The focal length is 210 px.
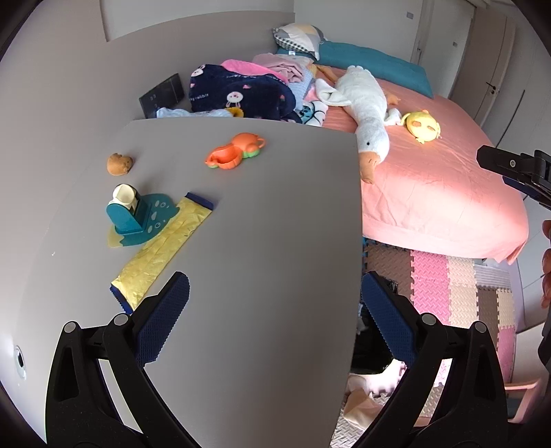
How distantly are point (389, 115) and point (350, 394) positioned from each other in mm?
1294

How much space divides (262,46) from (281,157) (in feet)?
4.261

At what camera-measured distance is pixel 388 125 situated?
865 millimetres

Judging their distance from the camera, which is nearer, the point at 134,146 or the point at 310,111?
the point at 134,146

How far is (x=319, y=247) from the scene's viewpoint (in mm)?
211

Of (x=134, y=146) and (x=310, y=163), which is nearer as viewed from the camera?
(x=310, y=163)

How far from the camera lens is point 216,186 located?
253 millimetres

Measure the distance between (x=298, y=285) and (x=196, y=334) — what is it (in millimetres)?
105

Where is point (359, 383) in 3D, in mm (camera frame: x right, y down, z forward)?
(356, 703, 663)

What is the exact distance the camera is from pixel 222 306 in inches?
6.92

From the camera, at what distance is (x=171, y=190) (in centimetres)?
25.1

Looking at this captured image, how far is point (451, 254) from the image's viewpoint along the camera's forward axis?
3.010ft

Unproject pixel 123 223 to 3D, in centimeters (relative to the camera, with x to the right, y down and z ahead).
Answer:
(-17.8, 0.4, 20.0)

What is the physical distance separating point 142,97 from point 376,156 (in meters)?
0.727

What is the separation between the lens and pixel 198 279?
7.45 inches

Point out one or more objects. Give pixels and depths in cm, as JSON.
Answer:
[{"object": "teal plastic stand", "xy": [138, 221], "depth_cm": 20.6}, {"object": "glossy orange plastic toy", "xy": [236, 152], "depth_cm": 26.3}, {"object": "grey desk", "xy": [262, 221], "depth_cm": 22.7}]

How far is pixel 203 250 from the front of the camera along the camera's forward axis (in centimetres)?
20.6

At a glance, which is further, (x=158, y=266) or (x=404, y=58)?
(x=404, y=58)
